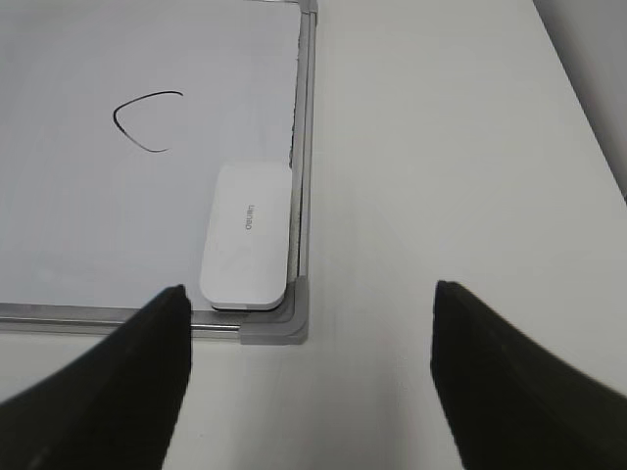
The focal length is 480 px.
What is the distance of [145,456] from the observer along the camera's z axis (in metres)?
0.090

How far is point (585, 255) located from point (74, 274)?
0.405 meters

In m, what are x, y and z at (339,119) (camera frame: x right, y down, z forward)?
(0.024, -0.098, 0.483)

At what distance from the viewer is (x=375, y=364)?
0.339 meters

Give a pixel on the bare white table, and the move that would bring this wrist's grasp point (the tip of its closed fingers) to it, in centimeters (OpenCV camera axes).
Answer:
[470,147], offset (15.1, -9.3, 34.5)

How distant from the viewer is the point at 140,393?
0.285 feet

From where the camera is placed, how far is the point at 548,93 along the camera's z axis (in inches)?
20.32

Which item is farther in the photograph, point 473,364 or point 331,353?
point 331,353

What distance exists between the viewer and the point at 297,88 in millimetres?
499

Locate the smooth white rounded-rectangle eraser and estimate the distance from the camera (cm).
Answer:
[246,235], 36.0 cm

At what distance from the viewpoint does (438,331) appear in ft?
0.383

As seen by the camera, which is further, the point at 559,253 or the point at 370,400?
the point at 559,253

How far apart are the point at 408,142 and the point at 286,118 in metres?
0.121

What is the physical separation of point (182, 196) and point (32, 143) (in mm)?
156

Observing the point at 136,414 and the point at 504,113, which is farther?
the point at 504,113

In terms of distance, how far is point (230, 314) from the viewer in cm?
34.7

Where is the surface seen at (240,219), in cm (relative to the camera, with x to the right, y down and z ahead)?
(-5.8, 0.2, 36.9)

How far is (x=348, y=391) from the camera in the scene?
32.8cm

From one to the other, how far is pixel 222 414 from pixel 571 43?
0.553 m
